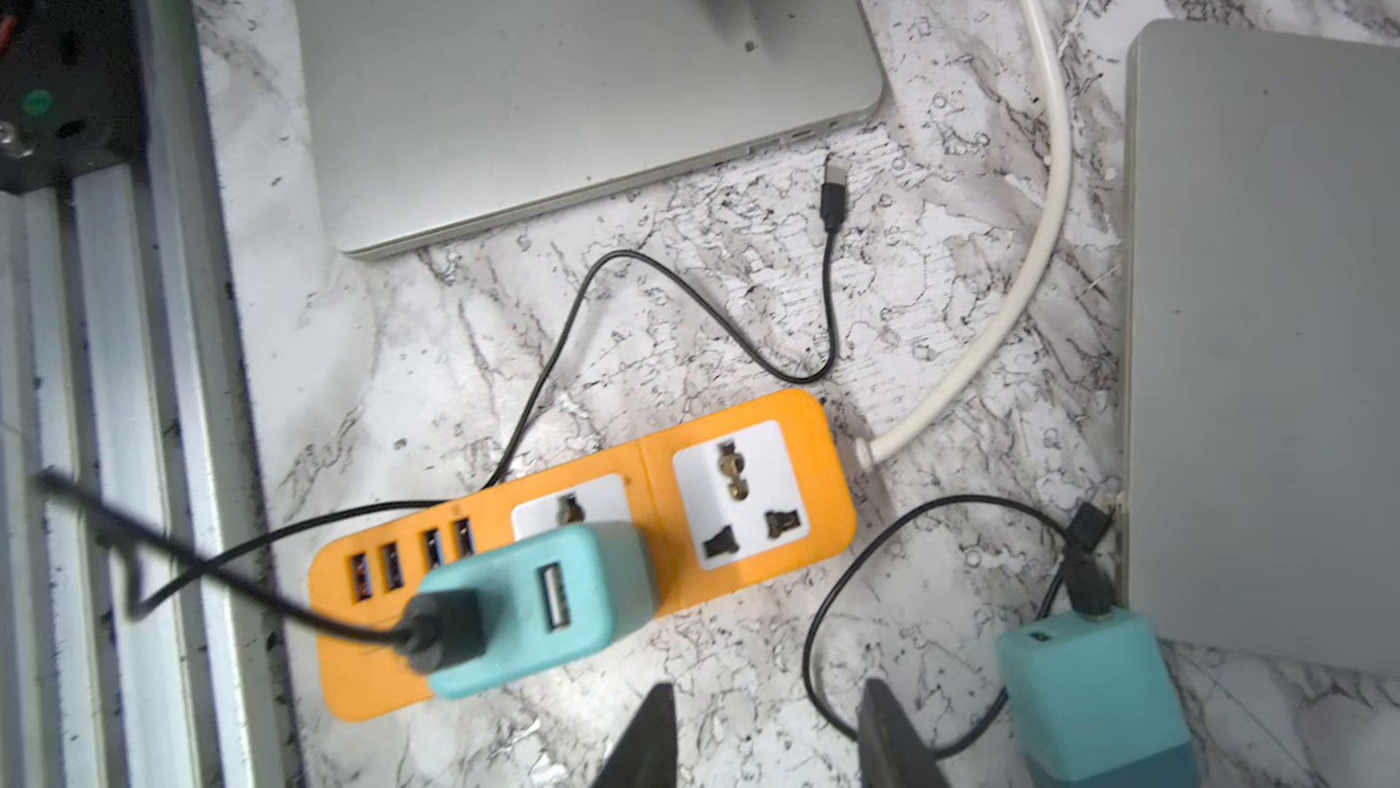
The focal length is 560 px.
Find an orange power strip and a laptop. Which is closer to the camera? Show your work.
Orange power strip: pixel (733, 492), depth ≈ 16.9 cm
Laptop: pixel (522, 80), depth ≈ 21.2 cm
Compare the depths: 16.9 < 21.2
Answer: orange power strip
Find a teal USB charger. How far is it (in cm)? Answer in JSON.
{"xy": [561, 589], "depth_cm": 11.9}
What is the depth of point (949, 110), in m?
0.229
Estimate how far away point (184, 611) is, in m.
0.193
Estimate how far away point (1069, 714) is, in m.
0.158
